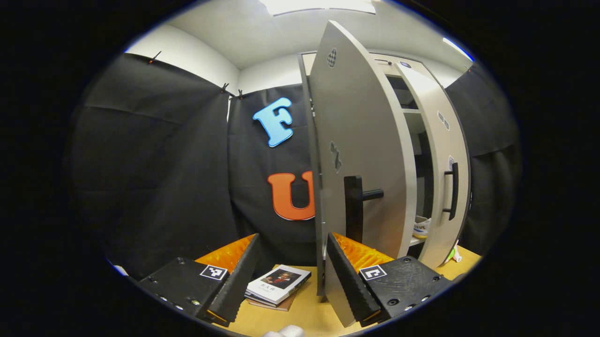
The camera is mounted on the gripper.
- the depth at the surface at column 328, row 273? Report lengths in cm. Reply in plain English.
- In this image, the depth of the surface at column 328, row 273 is roughly 33.0 centimetres.
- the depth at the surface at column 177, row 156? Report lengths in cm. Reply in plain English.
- In this image, the depth of the surface at column 177, row 156 is roughly 54.3 centimetres.
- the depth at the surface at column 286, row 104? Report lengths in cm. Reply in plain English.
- In this image, the depth of the surface at column 286, row 104 is roughly 88.7 centimetres.
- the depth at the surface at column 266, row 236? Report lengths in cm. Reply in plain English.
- In this image, the depth of the surface at column 266, row 236 is roughly 84.2 centimetres.
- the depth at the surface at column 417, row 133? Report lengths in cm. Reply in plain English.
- In this image, the depth of the surface at column 417, row 133 is roughly 51.3 centimetres.
